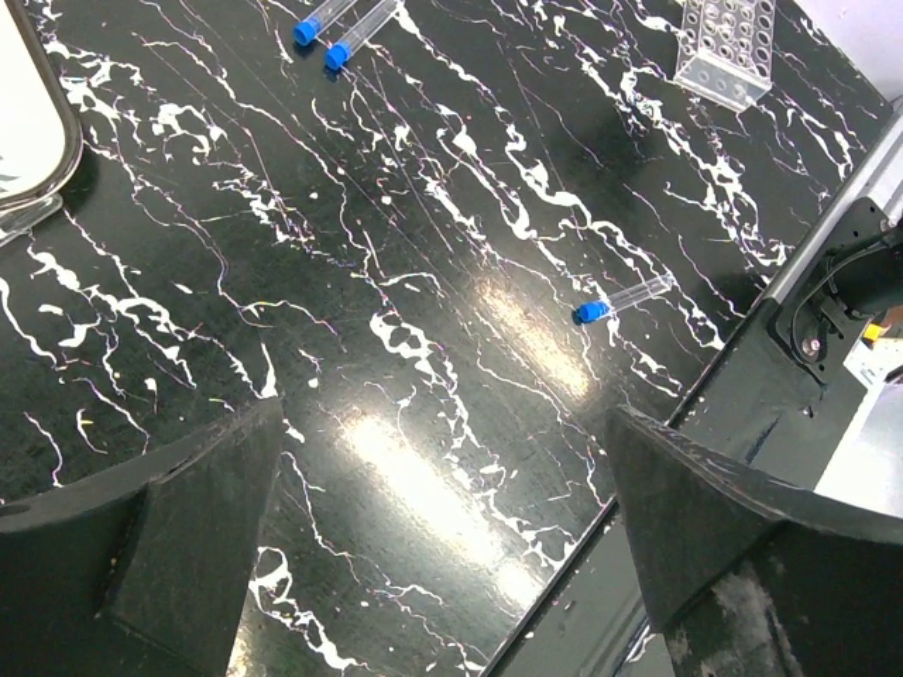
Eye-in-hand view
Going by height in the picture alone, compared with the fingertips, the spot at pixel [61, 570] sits lower.
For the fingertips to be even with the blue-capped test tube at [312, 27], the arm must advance 336 mm.
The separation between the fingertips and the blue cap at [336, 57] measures 331 mm.
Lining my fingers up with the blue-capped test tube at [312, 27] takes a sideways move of 100 mm left.
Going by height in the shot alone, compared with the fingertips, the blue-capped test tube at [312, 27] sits higher.
